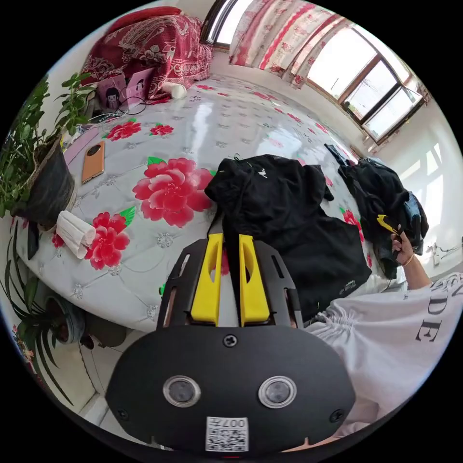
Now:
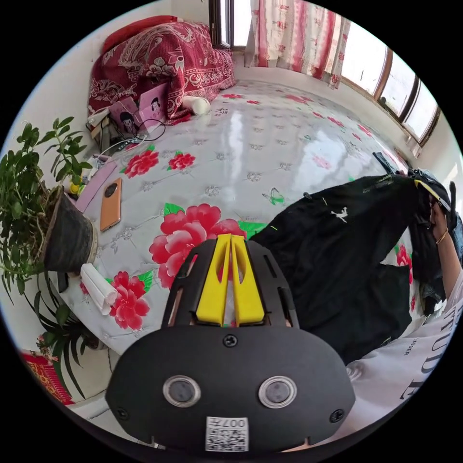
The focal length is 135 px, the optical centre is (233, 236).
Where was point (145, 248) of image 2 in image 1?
[129, 189]
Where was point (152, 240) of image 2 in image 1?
[135, 183]
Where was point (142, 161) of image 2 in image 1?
[124, 129]
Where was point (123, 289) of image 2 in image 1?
[102, 228]
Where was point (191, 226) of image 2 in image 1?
[172, 172]
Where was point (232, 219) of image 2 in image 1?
[205, 168]
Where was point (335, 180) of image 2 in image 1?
[286, 155]
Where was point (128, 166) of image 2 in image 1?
[111, 133]
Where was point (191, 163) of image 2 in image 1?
[170, 132]
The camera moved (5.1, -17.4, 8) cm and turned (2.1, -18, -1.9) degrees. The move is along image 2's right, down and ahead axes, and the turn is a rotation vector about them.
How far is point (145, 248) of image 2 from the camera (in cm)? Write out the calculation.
Same point in image 1: (129, 189)
Lens distortion: too large to triangulate
Depth ~ 33.8 cm
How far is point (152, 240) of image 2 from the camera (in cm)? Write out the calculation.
Same point in image 1: (135, 183)
Lens distortion: too large to triangulate
Depth ~ 34.6 cm
